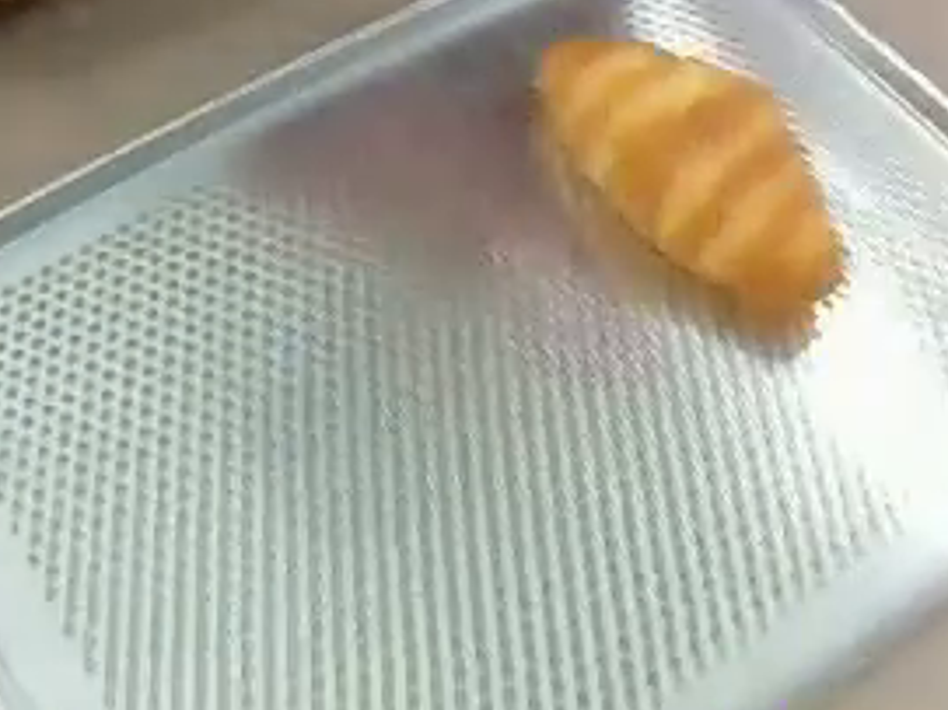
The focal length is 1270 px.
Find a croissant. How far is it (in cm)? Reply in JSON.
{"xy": [683, 141], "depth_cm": 41.1}
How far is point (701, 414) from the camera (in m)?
0.410
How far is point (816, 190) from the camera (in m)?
0.416
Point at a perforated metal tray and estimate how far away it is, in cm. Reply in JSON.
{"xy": [393, 543], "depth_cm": 39.1}
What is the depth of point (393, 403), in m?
0.417
